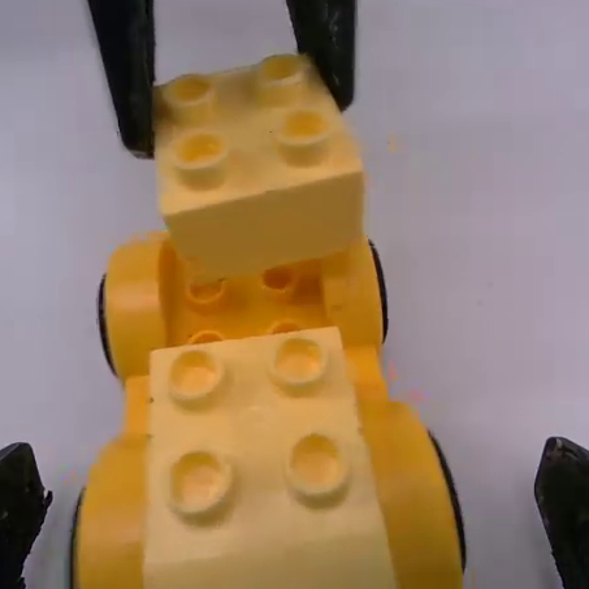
gripper tip distance to the pale yellow block at x=274, y=510 = 3 cm
